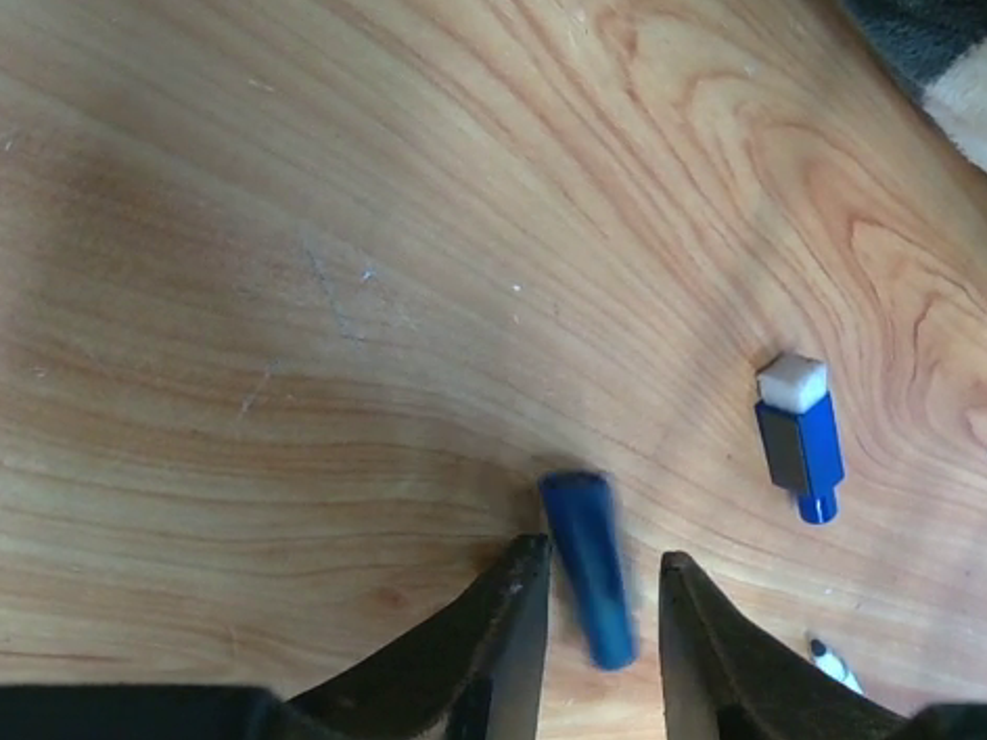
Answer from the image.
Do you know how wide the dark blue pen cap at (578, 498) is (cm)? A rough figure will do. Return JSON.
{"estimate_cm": 1}

